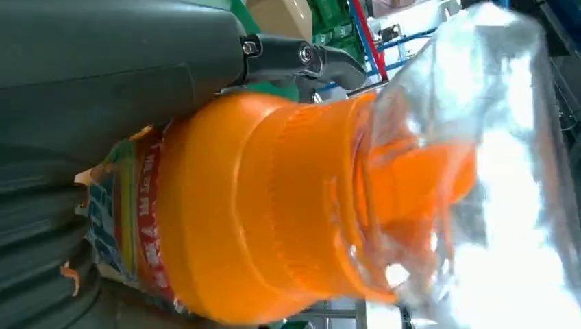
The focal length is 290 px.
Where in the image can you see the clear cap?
(473, 165)

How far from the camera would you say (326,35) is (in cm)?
268.6
